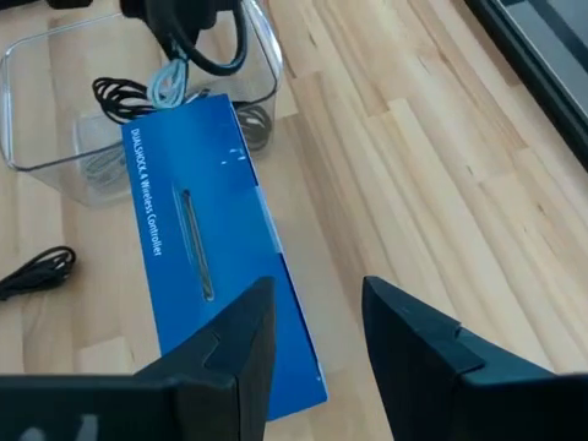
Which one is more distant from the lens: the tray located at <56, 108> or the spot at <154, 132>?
tray located at <56, 108>
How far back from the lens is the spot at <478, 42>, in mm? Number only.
478
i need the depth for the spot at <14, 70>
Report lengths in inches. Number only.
19.2
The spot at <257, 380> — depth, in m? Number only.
0.076
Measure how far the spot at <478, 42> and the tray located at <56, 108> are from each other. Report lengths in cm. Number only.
50.5
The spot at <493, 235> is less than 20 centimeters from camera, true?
no
